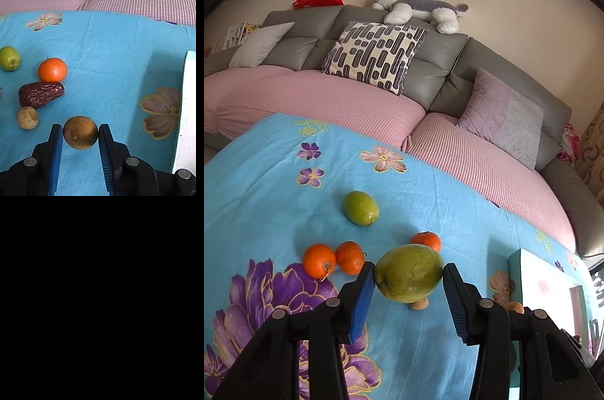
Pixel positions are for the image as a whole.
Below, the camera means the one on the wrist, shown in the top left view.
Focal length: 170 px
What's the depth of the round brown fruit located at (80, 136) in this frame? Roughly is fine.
About 0.11 meters.
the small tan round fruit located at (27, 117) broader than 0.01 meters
Yes.
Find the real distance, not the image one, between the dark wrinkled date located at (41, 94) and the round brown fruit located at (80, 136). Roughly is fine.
About 0.09 meters.
